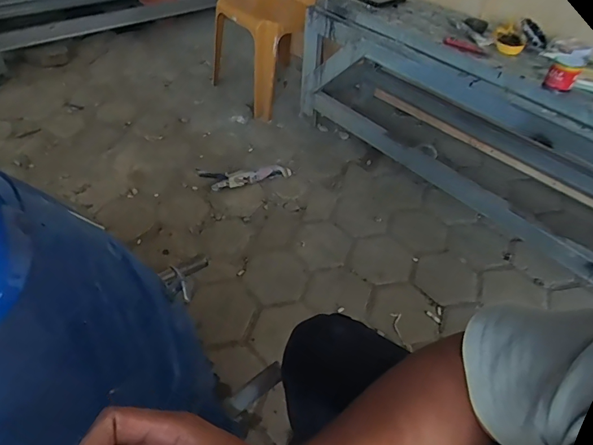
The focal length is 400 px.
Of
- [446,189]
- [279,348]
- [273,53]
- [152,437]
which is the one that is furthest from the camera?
[273,53]

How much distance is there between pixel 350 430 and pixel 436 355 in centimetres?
13.7

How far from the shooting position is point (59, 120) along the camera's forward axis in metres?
1.715

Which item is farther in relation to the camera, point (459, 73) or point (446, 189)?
point (446, 189)

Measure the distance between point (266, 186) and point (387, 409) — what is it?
1.168 m

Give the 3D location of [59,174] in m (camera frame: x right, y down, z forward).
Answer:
(-0.882, -0.178, 1.507)

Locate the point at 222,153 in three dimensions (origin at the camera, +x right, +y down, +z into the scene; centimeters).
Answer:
(-30.4, -28.3, 165.7)

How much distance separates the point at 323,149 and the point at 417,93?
0.463m

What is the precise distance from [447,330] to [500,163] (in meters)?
0.733

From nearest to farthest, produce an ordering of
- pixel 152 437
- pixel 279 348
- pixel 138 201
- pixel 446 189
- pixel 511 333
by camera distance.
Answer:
pixel 152 437 < pixel 511 333 < pixel 279 348 < pixel 446 189 < pixel 138 201

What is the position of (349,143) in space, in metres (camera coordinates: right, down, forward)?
(0.214, -0.322, 1.643)

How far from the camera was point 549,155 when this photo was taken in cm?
131.3

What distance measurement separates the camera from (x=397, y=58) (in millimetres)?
1214

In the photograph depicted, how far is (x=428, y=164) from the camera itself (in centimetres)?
133.8

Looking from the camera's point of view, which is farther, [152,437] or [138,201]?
[138,201]

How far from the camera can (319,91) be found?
1.630 metres

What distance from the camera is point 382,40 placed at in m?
1.253

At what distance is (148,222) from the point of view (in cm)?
133.9

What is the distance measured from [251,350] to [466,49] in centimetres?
100.6

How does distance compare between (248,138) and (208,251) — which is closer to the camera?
(208,251)

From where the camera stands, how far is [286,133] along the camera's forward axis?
5.855 feet

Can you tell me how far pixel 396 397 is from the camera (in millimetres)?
398

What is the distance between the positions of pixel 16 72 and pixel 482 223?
7.036 ft
